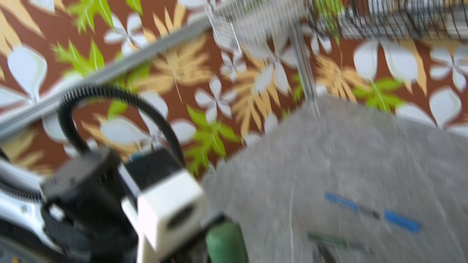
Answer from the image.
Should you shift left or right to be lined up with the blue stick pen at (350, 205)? right
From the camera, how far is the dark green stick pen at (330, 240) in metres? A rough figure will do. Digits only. 0.43
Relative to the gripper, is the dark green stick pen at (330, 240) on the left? no
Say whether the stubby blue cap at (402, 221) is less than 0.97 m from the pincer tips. yes
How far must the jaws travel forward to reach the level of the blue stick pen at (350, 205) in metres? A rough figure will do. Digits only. 0.30
